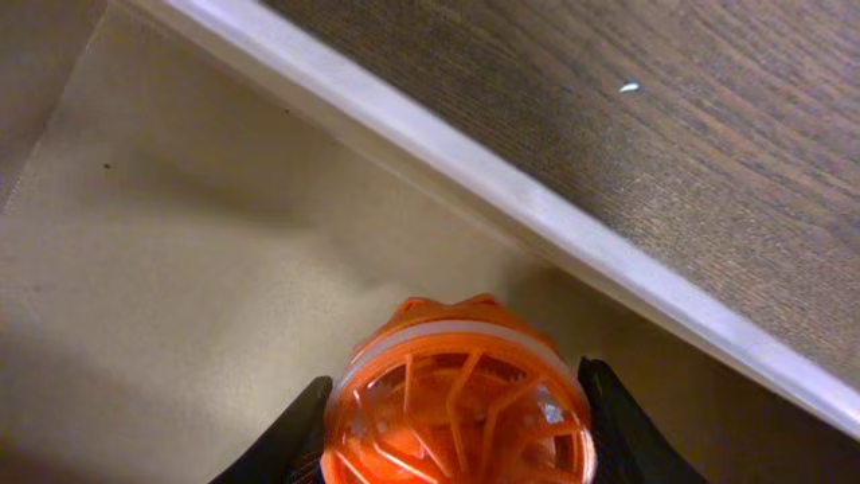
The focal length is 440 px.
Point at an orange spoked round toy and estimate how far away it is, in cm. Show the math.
Location: (458, 405)
Endpoints: (333, 390), (579, 388)
Apparent size = sqrt((579 - 333)^2 + (390 - 388)^2) = 246 px
Real size: about 4.8 cm
Distance = focal length * real size / apparent size = 440 * 4.8 / 246 = 8.6 cm
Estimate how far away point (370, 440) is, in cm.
8.1
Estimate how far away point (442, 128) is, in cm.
13.5
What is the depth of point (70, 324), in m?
0.133
